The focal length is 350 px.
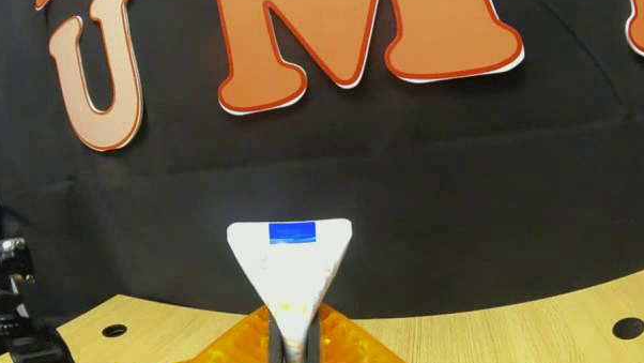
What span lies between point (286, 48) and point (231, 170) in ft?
0.678

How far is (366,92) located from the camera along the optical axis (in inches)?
15.84

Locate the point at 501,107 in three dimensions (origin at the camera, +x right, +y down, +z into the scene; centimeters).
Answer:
(21.2, -9.7, 36.9)

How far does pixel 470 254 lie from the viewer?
1.446 ft

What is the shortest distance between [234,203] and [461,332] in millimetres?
397

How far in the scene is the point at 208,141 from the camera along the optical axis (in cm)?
48.6

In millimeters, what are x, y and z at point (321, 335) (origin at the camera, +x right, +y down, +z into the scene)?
(1, 62, 114)

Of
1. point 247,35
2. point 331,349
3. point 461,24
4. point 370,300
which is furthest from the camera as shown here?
point 370,300

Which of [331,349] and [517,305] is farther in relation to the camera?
[517,305]

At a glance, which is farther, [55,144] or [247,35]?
[55,144]

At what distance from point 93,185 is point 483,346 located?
751 mm

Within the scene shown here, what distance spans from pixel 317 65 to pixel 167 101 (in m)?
0.240

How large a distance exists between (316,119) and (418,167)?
142 millimetres

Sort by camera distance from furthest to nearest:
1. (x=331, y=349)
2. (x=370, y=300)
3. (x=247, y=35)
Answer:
(x=370, y=300)
(x=247, y=35)
(x=331, y=349)

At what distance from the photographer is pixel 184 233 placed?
1.850 feet

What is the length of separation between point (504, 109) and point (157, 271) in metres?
0.665

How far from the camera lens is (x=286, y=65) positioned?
41.4 centimetres

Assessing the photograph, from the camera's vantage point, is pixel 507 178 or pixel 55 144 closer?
pixel 507 178

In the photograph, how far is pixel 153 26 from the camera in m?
0.447

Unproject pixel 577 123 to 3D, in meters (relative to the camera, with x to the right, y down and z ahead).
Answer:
(0.319, -0.079, 0.348)

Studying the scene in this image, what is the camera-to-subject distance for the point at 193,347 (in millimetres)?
517

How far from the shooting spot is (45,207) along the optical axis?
59.4 centimetres

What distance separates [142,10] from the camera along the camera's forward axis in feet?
1.452
